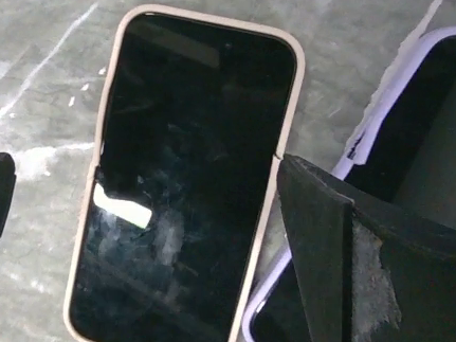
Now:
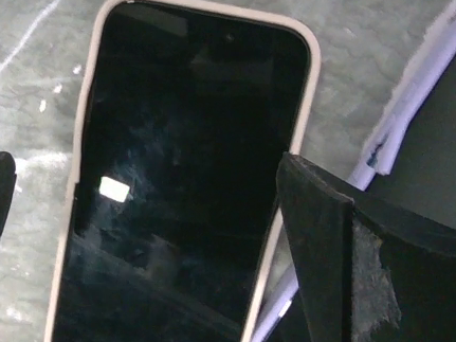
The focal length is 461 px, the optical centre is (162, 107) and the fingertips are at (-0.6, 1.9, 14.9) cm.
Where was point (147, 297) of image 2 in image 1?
[154, 268]
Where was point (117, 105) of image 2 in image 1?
[134, 102]
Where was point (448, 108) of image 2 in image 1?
[415, 110]
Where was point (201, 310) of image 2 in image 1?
[201, 283]
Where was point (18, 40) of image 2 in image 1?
[53, 45]
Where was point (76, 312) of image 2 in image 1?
[92, 283]
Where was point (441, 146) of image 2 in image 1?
[409, 142]
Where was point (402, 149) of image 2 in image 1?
[376, 144]
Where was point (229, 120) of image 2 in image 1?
[227, 116]
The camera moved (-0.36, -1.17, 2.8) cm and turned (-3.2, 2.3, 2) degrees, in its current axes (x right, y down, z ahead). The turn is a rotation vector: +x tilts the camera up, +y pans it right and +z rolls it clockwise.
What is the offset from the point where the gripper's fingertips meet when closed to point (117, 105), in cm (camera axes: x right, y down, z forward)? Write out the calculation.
Same point in image 1: (134, 102)
Lens distortion: small
With the camera's turn undone = (134, 102) rotated by (3.2, -2.3, -2) degrees = (115, 77)
Parallax in y = 77 - 105 = -28 px
Pixels from centre = 77 - 107 = -30 px
Depth = (focal length * move down - pixels from centre * move ahead) / parallax = (461 * (-1.17) - (-30) * 2.8) / (-28) = (-539.37 - (-84)) / (-28) = -455.37 / (-28) = 16.3 cm
Right of the camera = (x - centre x) * depth / focal length = (117 - 162) * 16.3 / 461 = -1.6 cm
Down from the camera = (y - centre y) * depth / focal length = (105 - 107) * 16.3 / 461 = -0.1 cm
Offset = (right, down, depth) - fingertips = (-1.6, -0.1, 16.3) - (-0.6, 1.9, 14.9) = (-1.0, -2.0, 1.4) cm
Between the fingers? no
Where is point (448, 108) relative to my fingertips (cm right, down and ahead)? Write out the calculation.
Same point in image 1: (415, 110)
Lens distortion: small
With the camera's turn undone = (415, 110) rotated by (3.2, -2.3, -2) degrees = (391, 76)
Parallax in x = 391 - 448 = -57 px
Pixels from centre = 391 - 162 = 229 px
Depth = (focal length * move right - pixels from centre * move ahead) / parallax = (461 * (-0.36) - 229 * 2.8) / (-57) = (-165.96 - 641.2) / (-57) = -807.16 / (-57) = 14.2 cm
Right of the camera = (x - centre x) * depth / focal length = (448 - 162) * 14.2 / 461 = 8.8 cm
Down from the camera = (y - centre y) * depth / focal length = (108 - 107) * 14.2 / 461 = 0.0 cm
Offset = (right, down, depth) - fingertips = (8.8, 0.0, 14.2) - (-0.6, 1.9, 14.9) = (9.4, -1.9, -0.7) cm
Between the fingers? no
